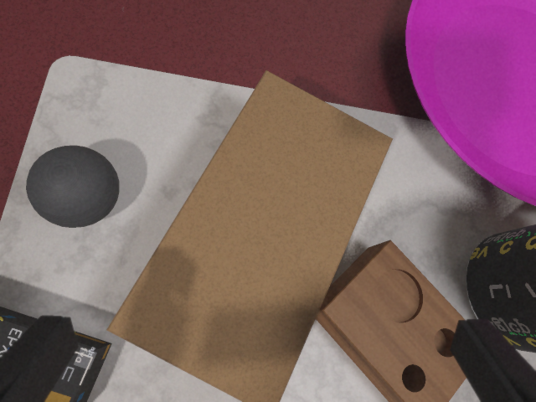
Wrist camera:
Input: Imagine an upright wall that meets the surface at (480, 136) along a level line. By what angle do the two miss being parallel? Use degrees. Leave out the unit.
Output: 90
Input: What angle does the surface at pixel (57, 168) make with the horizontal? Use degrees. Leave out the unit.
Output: 8
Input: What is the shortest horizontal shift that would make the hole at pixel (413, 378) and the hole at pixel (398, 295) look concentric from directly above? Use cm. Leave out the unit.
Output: 4.0
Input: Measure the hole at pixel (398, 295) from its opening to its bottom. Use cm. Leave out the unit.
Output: 0.4
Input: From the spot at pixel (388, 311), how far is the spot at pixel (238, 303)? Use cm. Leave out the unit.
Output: 8.8
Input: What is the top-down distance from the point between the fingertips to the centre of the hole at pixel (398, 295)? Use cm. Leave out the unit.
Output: 8.5
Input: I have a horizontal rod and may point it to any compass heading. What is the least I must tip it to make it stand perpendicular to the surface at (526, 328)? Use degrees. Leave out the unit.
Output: 0
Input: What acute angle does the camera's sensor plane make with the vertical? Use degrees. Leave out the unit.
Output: 72
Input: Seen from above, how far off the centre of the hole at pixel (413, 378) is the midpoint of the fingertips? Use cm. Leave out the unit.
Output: 9.3
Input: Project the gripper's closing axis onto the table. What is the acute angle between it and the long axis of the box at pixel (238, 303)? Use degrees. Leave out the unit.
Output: 64
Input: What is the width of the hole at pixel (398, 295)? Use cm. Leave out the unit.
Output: 2.8
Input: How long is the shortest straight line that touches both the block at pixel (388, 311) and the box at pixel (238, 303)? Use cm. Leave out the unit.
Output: 0.9
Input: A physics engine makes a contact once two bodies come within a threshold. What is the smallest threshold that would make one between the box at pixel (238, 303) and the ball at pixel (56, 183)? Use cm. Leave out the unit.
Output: 3.8
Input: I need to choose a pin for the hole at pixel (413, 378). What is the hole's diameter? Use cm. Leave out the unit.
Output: 1.3
